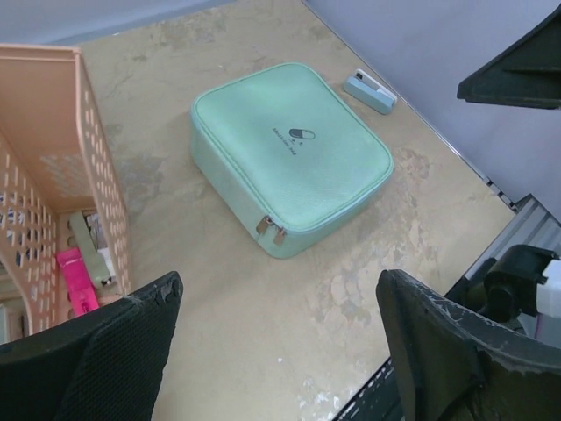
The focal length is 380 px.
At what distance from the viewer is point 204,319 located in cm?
48.8

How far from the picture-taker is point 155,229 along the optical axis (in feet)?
1.738

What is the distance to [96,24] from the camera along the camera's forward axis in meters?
0.677

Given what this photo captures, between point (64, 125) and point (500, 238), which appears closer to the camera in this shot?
point (64, 125)

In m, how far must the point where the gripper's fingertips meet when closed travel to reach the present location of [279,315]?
0.380

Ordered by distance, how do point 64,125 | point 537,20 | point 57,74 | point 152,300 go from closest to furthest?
1. point 152,300
2. point 57,74
3. point 64,125
4. point 537,20

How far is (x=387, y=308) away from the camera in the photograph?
0.139 meters

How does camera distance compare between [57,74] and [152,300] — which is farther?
[57,74]

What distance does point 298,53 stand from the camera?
0.764 m

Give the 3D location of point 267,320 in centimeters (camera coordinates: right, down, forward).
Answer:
(-1.6, 14.7, 50.4)

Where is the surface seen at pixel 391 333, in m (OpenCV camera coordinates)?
(0.042, 0.046, 0.138)

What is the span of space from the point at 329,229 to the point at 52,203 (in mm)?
359

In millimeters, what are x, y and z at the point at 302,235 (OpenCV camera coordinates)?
(30, 32, 485)

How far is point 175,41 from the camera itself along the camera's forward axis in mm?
703

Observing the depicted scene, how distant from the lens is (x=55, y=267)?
0.465 metres

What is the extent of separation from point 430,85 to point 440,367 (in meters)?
0.779

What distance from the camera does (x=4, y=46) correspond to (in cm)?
28.6

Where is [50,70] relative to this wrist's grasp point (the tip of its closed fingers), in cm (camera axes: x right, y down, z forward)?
(-18.6, -13.8, 16.4)

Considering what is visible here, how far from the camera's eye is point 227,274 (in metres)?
0.521

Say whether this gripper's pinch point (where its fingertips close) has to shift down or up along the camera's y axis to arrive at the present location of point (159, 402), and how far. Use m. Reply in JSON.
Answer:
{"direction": "down", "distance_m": 0.192}

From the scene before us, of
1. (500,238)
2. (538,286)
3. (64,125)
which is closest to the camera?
(64,125)

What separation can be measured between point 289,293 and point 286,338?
6.2 centimetres

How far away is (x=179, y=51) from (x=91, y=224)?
371 mm

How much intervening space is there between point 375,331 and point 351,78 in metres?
0.472

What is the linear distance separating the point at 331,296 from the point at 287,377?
0.126m

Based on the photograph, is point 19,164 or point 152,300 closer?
point 152,300

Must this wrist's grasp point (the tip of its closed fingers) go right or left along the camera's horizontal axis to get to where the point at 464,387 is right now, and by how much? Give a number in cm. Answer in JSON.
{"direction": "right", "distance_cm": 3.8}
